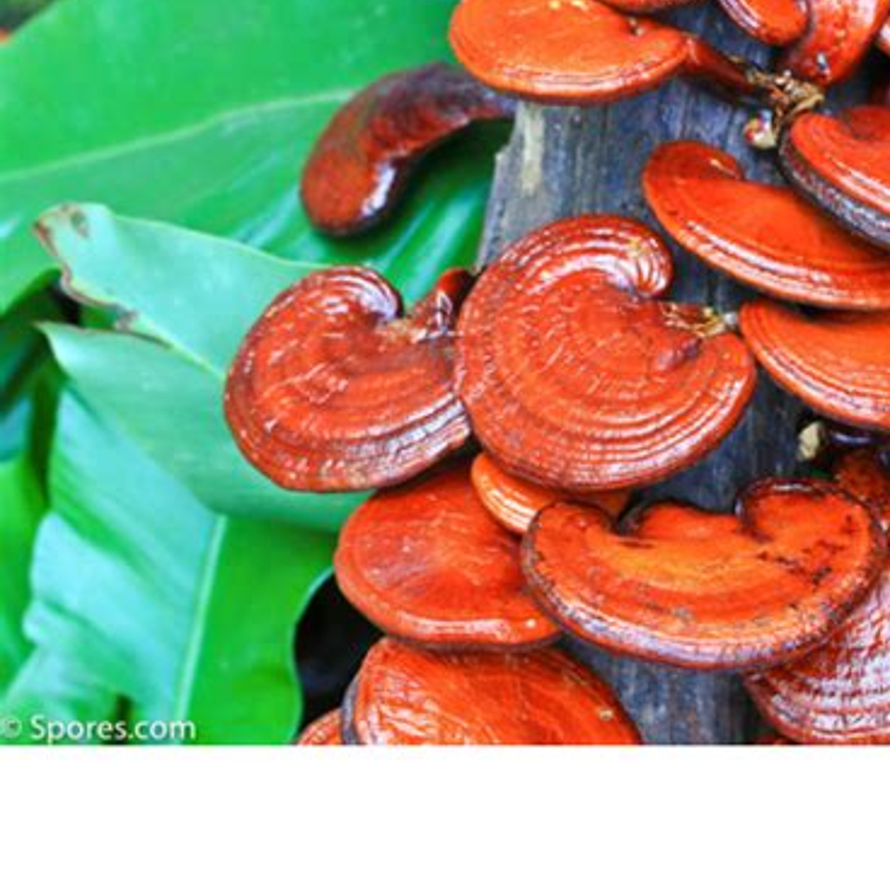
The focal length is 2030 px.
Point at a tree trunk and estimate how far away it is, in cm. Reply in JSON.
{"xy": [613, 187], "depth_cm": 72.9}
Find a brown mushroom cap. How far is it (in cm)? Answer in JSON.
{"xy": [707, 576], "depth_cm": 62.6}
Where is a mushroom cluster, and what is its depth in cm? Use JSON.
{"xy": [668, 383], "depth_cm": 64.1}
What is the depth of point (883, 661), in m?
0.654
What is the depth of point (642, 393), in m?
0.639
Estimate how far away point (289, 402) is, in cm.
69.9
